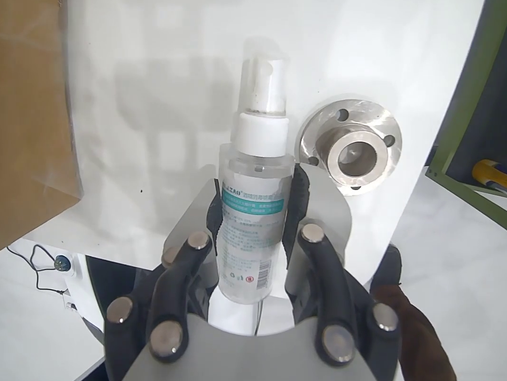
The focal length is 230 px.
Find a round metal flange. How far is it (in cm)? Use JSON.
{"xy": [353, 138], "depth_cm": 11.6}
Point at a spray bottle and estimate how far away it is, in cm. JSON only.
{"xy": [256, 169], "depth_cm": 10.6}
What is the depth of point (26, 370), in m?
1.645
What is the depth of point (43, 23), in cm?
11.7
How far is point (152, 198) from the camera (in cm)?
16.6
